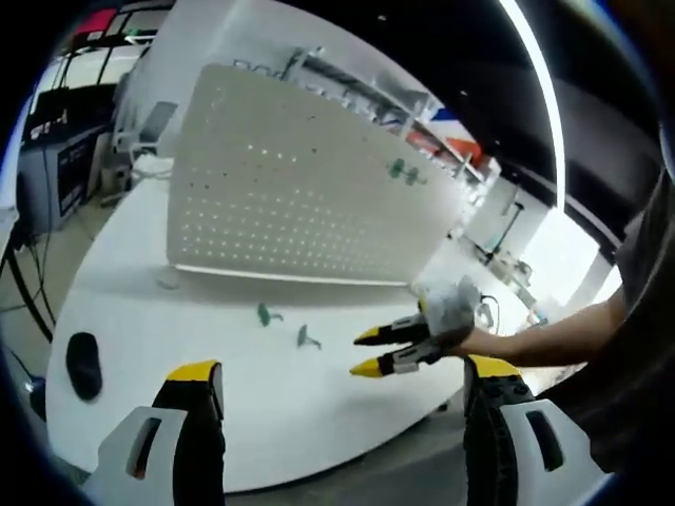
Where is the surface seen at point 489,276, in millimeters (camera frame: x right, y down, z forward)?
(1216, 153, 1531)

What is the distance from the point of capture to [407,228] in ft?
1.810

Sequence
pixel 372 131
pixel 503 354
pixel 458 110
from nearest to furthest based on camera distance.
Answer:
pixel 503 354, pixel 372 131, pixel 458 110

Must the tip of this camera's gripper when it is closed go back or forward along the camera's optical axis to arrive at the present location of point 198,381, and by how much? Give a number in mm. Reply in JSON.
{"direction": "back", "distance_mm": 54}

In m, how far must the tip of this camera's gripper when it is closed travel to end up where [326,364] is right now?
0.264

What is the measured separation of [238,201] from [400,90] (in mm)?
3328

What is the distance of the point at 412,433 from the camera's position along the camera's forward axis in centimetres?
28.3

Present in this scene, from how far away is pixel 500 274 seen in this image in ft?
9.016

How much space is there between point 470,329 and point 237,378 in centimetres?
32.2

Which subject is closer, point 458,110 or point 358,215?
point 358,215

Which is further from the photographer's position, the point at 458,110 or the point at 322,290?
the point at 458,110

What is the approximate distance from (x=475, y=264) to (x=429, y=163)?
1.481 m

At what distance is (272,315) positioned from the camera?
15.35 inches

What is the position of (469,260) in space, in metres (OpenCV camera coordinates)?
(1.038, 0.024, 1.589)

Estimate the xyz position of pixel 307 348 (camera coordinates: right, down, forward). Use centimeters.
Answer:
(-5.7, 15.7, 36.4)

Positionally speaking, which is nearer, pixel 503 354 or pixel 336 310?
pixel 503 354

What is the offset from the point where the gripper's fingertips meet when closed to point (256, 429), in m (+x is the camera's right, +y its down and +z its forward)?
(-0.105, 0.169, 0.086)

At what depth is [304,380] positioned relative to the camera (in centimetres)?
30.9

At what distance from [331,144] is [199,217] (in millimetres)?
255

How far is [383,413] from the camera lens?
0.303 meters

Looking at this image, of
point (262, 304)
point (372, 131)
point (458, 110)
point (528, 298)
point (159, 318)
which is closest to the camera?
point (159, 318)

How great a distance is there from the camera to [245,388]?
0.253 meters

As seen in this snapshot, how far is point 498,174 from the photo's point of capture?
13.069 feet

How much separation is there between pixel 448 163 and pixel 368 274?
3.688 m

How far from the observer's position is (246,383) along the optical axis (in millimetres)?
261

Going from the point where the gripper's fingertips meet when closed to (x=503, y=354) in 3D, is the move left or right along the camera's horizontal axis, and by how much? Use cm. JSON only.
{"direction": "right", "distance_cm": 22.7}

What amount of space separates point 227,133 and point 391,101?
265.3cm
